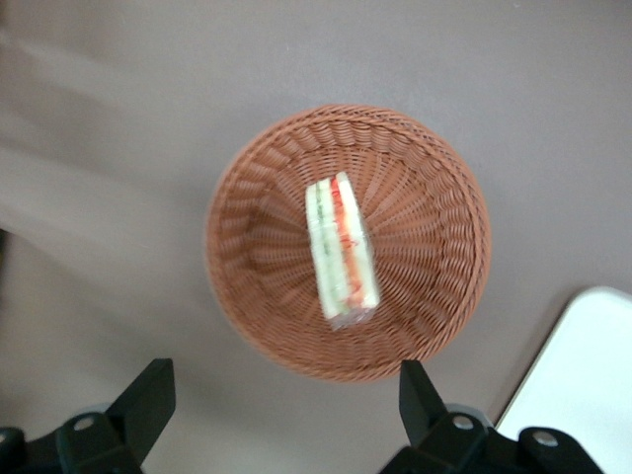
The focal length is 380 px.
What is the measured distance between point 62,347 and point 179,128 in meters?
0.333

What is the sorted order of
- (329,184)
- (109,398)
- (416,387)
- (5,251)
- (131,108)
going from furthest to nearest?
(109,398), (5,251), (131,108), (329,184), (416,387)

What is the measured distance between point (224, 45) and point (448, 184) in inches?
10.96

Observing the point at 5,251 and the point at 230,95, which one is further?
the point at 5,251

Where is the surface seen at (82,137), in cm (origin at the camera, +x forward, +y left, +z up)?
(44.4, 27.5, 12.2)

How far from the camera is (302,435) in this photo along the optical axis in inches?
19.88

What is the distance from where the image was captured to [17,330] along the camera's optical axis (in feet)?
1.660

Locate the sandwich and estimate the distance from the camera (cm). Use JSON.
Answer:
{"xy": [341, 252], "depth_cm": 35.0}

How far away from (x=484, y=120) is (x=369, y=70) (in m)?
0.133

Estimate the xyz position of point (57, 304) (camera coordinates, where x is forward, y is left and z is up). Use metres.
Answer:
(0.493, 0.338, -0.081)

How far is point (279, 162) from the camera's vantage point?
41.2 centimetres

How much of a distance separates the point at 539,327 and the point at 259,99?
0.415m

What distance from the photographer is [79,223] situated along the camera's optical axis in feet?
1.531

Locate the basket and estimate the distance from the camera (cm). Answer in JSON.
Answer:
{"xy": [446, 207], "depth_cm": 40.0}

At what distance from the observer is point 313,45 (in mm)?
402

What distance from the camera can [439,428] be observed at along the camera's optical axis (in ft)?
0.334

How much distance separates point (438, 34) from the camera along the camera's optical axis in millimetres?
390

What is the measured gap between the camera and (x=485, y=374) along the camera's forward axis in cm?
46.5

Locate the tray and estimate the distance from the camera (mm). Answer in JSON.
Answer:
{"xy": [583, 386], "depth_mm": 457}
